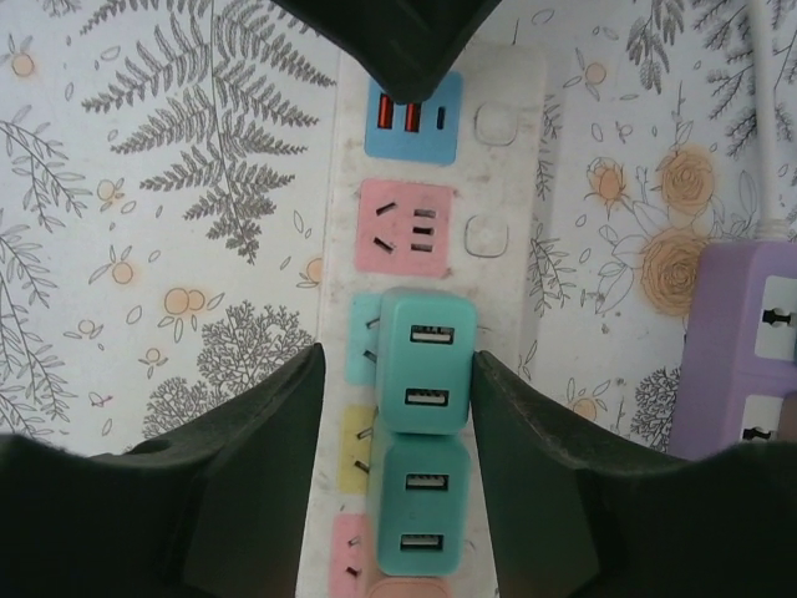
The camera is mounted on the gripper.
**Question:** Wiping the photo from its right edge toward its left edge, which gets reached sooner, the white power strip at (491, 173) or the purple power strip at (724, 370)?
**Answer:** The purple power strip

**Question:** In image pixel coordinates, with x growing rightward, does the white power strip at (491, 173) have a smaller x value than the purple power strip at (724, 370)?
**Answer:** Yes

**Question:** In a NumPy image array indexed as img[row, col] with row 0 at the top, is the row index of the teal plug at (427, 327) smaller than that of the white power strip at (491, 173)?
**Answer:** No

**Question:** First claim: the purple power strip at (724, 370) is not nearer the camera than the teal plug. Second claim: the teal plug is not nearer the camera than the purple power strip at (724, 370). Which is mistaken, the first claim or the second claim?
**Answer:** The second claim

